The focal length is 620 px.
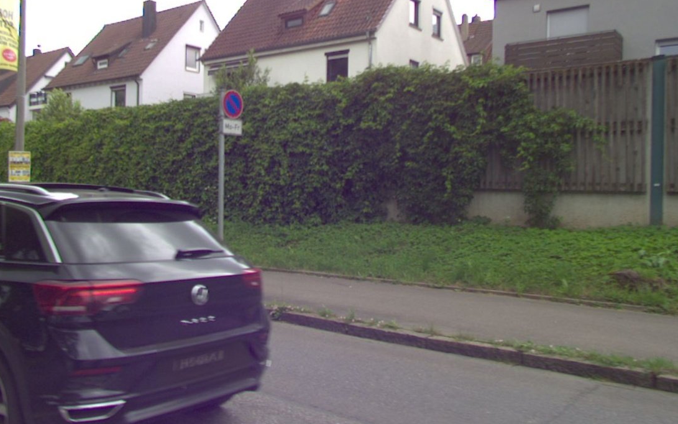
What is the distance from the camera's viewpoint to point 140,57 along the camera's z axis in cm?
3526

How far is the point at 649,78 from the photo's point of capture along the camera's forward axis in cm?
1016

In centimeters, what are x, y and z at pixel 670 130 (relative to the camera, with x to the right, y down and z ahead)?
(495, -122, 1006)

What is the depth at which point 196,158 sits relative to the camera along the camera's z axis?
1494 cm

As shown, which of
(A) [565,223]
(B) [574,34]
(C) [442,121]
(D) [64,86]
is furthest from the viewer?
(D) [64,86]

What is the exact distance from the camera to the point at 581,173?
1069cm

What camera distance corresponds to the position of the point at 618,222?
10.5 metres

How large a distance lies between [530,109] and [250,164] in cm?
608

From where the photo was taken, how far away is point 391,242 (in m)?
12.4

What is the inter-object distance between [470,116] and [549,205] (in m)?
1.99

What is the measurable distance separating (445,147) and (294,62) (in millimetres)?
16988

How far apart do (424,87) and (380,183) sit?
203cm

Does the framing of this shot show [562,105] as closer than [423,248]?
Yes

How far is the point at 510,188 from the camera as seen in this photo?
37.1 ft

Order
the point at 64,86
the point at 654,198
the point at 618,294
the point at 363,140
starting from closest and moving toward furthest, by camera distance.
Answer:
the point at 618,294
the point at 654,198
the point at 363,140
the point at 64,86

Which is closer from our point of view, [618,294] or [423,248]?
[618,294]

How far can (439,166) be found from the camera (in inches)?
467

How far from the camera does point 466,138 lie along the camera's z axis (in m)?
11.4

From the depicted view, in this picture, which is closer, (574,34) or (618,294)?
(618,294)

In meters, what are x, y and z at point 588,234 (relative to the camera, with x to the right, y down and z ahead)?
(3.82, 0.32, 10.29)

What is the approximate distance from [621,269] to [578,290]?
741 millimetres

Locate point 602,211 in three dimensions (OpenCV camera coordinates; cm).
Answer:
(418, -3, 1064)

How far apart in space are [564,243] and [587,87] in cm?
260
